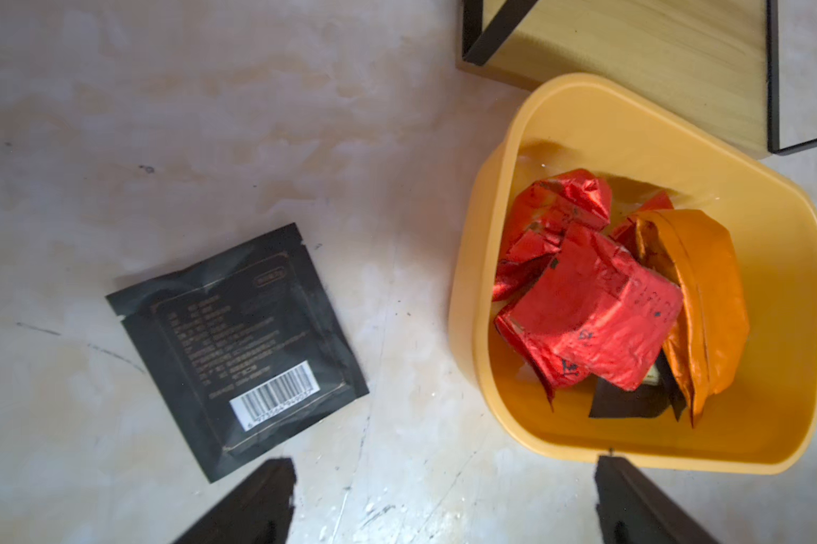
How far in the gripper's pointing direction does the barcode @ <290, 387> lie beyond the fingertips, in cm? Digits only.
6.8
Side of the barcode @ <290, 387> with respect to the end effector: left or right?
left
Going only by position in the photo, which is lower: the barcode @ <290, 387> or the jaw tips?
the jaw tips
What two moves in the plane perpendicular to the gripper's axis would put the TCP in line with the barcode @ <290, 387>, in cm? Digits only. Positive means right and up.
[-7.2, -3.4]
